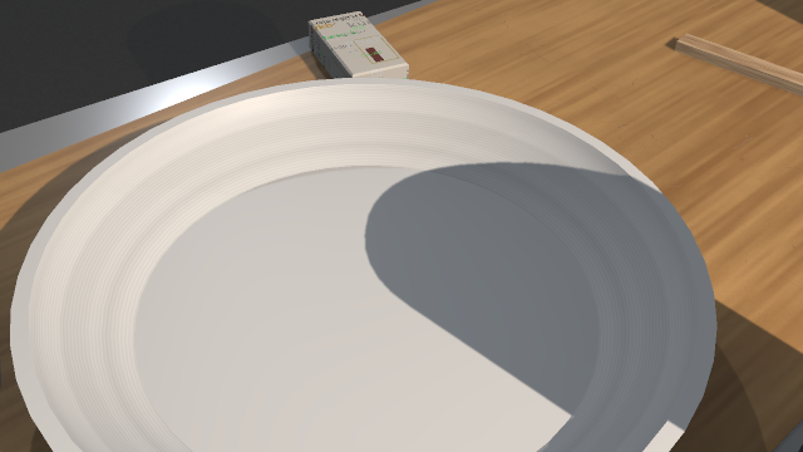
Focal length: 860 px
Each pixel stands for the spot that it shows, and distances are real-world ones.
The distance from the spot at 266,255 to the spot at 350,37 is 5.1 inches.
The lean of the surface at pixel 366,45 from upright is 90 deg.
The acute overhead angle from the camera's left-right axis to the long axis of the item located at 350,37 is 65 deg.
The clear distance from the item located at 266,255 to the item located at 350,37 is 1.0 inches.
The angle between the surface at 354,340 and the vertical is 90 deg.
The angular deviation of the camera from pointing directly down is 49 deg.
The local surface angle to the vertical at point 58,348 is 48 deg.
